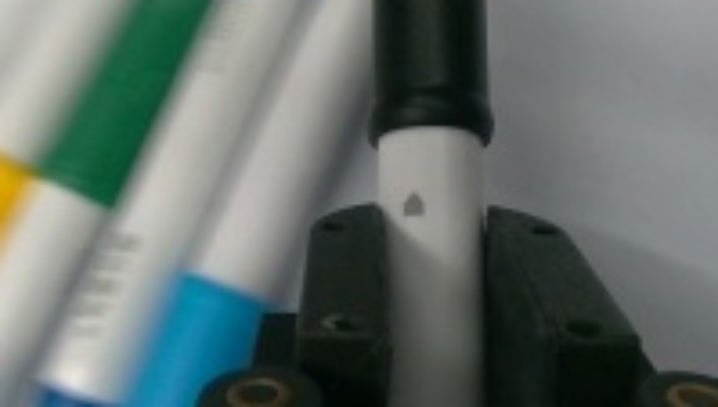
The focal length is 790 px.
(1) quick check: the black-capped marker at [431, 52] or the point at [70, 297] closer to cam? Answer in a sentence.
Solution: Weighing the black-capped marker at [431, 52] against the point at [70, 297] for camera distance, the nearer is the black-capped marker at [431, 52].
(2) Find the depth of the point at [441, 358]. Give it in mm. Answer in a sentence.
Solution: Seen from the camera, the point at [441, 358] lies at a depth of 88mm.
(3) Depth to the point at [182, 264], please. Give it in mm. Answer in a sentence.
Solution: Looking through the camera, the point at [182, 264] is about 132mm away.
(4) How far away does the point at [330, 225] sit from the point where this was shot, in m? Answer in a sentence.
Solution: The camera sees the point at [330, 225] at a depth of 0.096m.
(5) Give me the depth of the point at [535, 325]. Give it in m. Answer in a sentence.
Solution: The distance from the camera to the point at [535, 325] is 0.075m.
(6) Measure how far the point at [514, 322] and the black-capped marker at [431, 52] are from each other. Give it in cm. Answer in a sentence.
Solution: A string stretched from the point at [514, 322] to the black-capped marker at [431, 52] would measure 3.4cm.
